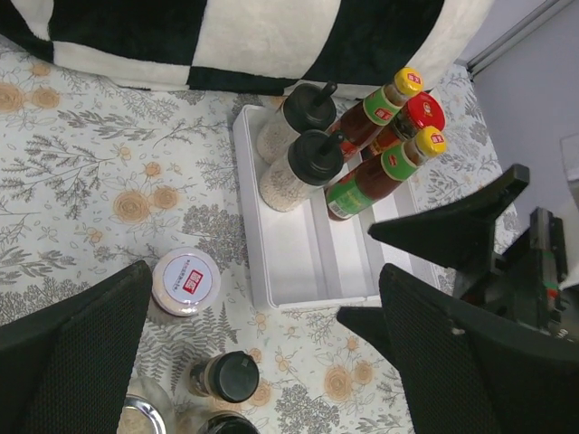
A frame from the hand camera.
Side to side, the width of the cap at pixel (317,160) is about 6 centimetres.
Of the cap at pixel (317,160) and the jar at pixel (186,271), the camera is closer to the jar.
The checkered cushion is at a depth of 45 centimetres.
